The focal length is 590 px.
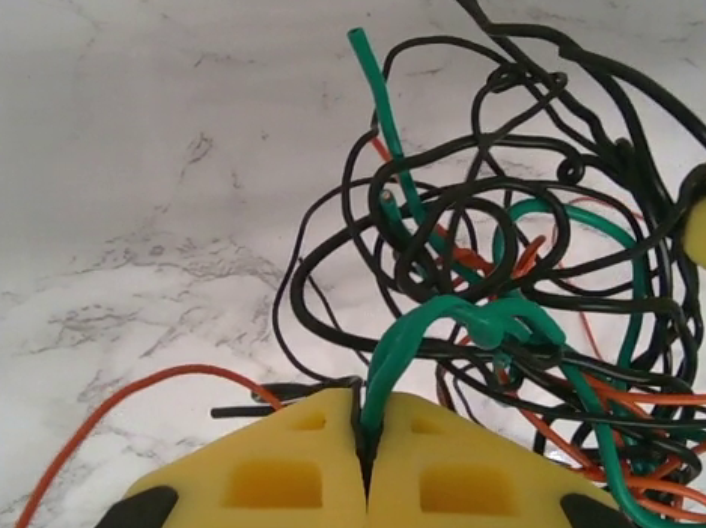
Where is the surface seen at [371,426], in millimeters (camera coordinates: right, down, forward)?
(2, 22, 81)

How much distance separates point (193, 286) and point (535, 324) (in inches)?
6.19

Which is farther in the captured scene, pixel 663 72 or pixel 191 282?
pixel 663 72

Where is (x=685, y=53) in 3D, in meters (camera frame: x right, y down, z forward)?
(0.170, -0.107, 0.291)

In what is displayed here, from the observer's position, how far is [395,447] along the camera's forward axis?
0.075m

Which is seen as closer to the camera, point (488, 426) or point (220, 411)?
point (220, 411)

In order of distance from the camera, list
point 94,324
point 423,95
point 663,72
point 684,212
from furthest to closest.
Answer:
point 663,72, point 423,95, point 94,324, point 684,212

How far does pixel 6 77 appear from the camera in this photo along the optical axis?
22.3cm

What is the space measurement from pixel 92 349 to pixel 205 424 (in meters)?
0.052

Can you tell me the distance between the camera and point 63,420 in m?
0.223

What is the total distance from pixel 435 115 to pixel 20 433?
21.0 cm

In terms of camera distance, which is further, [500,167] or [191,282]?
[500,167]

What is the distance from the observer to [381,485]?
0.066 meters

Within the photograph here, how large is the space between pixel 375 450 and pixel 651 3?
11.87 inches

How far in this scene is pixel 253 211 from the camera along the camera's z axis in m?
0.241

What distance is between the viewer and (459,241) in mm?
255

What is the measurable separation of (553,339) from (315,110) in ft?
0.541

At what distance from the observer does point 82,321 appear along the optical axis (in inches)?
8.89

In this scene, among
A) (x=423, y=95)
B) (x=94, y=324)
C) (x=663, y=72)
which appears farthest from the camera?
(x=663, y=72)

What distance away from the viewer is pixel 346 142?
0.251 meters

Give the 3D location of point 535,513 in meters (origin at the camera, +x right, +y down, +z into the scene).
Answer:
(0.019, 0.026, 0.062)

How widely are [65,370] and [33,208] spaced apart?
63 mm

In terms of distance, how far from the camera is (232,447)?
0.246ft
